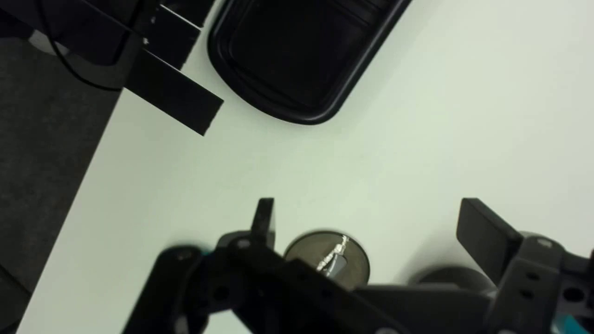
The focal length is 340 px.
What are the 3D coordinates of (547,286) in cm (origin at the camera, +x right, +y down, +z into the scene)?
(6.4, 3.1, 8.8)

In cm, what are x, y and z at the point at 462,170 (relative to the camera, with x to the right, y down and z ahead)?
(19.3, 0.4, 40.0)

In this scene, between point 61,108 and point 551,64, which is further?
point 61,108

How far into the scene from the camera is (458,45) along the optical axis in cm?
36.6

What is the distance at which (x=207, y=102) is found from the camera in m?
0.40

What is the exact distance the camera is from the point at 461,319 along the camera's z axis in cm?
8.5

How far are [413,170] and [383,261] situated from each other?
0.12 meters

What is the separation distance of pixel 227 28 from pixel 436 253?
1.202 ft

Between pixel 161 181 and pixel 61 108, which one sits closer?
pixel 161 181

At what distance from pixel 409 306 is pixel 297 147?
1.052ft

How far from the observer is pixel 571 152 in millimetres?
388

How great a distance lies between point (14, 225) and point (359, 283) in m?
1.78

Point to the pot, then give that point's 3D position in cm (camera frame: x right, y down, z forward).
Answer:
[450, 275], at (17.7, 12.5, 39.7)

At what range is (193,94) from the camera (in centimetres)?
39.4

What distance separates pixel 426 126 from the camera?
38.9cm

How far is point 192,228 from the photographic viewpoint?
43.6 centimetres

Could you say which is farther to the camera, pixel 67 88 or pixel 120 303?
pixel 67 88

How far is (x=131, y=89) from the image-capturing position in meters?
0.40
